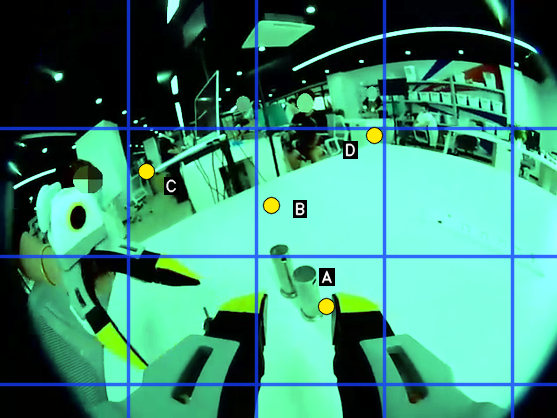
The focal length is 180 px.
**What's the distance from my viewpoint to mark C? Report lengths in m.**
3.50 metres.

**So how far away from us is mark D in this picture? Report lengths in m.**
2.94 metres.

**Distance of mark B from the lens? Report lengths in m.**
0.42 metres.

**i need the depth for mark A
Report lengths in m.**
0.18 metres.

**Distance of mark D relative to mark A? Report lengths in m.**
3.50 metres.

